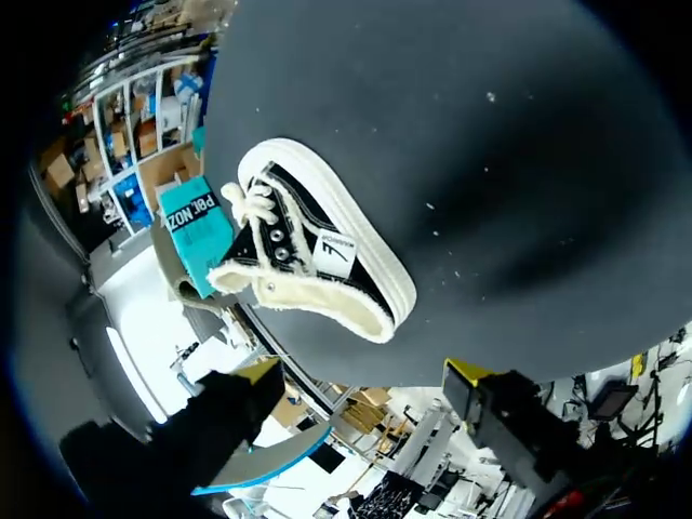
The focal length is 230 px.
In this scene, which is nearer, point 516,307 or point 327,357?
point 516,307

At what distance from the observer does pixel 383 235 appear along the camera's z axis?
21.0 centimetres

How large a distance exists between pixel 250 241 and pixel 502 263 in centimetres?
20.0

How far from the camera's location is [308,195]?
195 millimetres

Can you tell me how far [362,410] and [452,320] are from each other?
285.9 cm

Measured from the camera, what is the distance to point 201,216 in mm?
444

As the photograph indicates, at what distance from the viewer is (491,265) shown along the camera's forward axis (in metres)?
0.153

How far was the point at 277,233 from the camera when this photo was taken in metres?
0.179

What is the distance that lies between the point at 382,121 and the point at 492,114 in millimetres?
84

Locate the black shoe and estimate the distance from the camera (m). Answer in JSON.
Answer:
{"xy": [315, 261], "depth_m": 0.182}

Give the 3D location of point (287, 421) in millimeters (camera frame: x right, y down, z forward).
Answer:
(-605, 1188, 1516)

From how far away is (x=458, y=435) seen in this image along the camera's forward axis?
180.7cm

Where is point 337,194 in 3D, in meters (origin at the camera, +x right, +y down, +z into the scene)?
(-0.022, -0.077, 0.203)

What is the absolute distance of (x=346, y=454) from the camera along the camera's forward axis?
2444 mm

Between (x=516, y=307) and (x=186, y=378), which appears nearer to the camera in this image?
(x=516, y=307)

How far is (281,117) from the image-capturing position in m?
0.201

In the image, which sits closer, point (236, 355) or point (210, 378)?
point (210, 378)

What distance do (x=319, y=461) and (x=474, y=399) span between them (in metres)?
3.232
